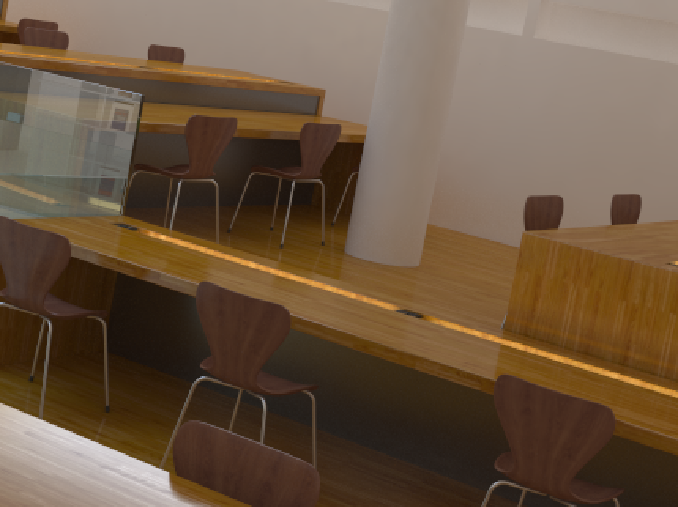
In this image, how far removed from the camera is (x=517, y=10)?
9.41 meters

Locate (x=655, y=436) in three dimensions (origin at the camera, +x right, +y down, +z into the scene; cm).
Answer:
(94, 55, 419)

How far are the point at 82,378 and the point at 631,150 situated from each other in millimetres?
4323

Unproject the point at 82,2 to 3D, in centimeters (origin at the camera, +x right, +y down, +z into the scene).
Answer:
(-206, -202, 1121)

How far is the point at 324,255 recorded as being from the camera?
7.55 metres

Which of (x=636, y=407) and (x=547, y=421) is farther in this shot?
(x=636, y=407)

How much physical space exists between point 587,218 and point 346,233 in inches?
64.7

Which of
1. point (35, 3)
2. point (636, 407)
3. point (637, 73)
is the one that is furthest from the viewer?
point (35, 3)

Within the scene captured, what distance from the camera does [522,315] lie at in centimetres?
526

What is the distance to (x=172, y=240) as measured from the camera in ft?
19.4

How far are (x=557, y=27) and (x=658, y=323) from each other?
465 cm

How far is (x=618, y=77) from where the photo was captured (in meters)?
8.82

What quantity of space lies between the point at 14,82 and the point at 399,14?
214 centimetres

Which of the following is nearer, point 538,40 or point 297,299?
point 297,299

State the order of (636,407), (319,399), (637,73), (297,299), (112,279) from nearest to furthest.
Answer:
1. (636,407)
2. (297,299)
3. (319,399)
4. (112,279)
5. (637,73)

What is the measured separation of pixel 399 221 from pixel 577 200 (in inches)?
73.2

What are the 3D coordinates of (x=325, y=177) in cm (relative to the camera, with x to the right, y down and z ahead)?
(-9, -52, 942)

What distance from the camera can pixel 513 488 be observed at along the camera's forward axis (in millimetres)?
5252

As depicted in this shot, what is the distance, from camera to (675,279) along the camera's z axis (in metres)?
4.93

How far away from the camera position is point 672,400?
4.63m

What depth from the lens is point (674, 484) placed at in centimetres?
492

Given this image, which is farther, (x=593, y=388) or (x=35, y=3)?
(x=35, y=3)

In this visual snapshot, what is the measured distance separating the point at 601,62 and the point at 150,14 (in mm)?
3770
